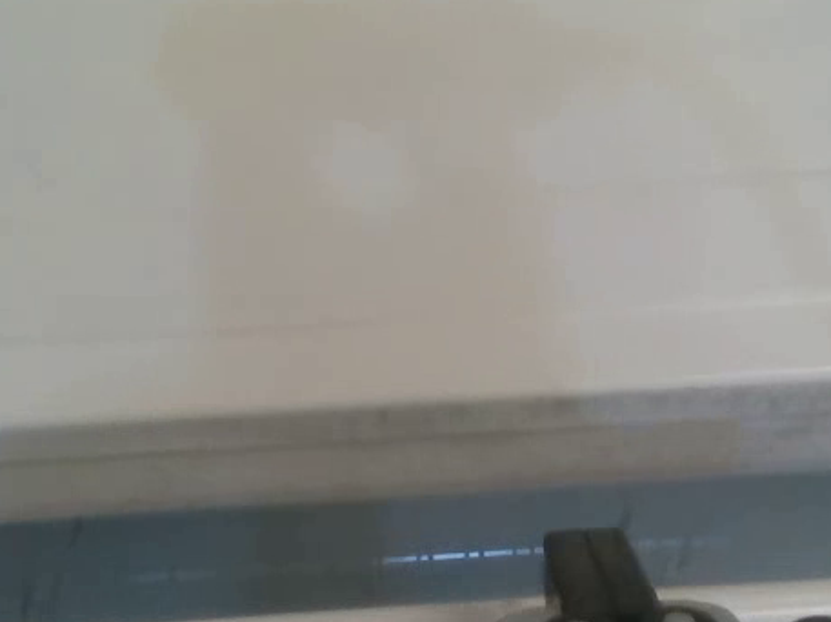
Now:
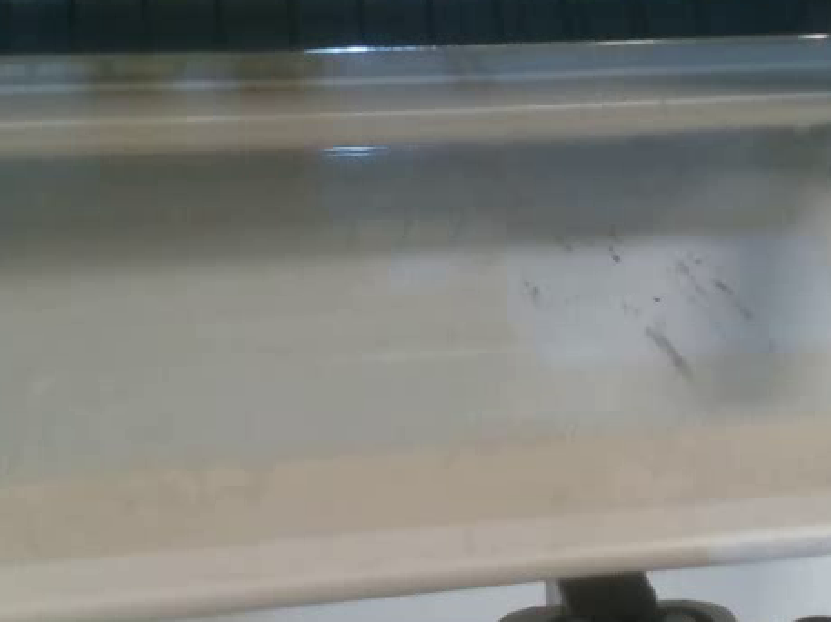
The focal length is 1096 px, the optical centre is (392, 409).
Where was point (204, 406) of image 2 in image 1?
out of view
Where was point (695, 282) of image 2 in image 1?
out of view
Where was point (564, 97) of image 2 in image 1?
out of view
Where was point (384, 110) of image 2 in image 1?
out of view
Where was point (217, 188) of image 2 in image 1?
out of view
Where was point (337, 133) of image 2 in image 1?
out of view
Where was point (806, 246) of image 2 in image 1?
out of view
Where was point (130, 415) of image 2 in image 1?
out of view
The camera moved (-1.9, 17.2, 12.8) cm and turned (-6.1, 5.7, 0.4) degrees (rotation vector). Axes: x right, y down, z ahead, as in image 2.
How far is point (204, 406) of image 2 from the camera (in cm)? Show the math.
Same point in image 1: out of view, so can't triangulate
Depth ≈ 36.8 cm
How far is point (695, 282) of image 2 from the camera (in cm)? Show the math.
Same point in image 1: out of view, so can't triangulate
Depth ≈ 40.4 cm
